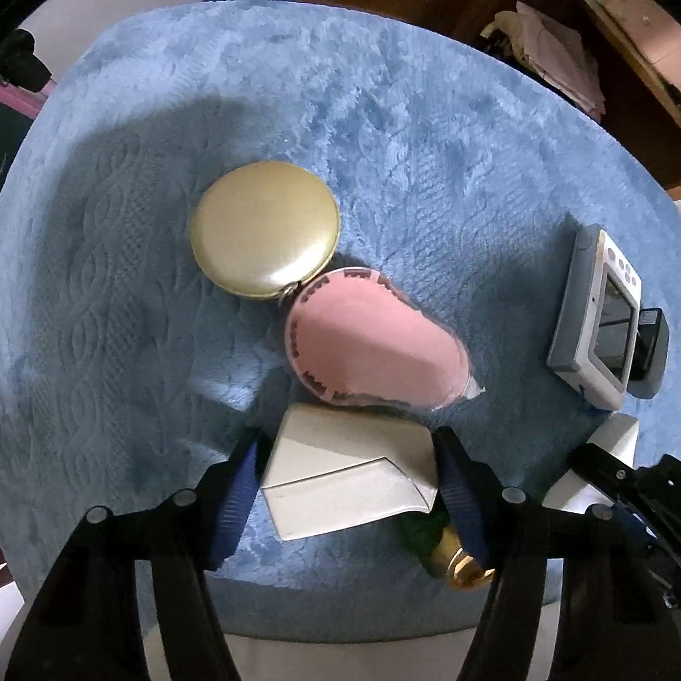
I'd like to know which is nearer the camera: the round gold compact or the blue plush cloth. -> the round gold compact
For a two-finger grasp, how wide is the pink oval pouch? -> 1.7 in
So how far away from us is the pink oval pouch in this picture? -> 4.3 in
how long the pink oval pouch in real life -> 2.5 in
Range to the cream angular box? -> 3.8 in
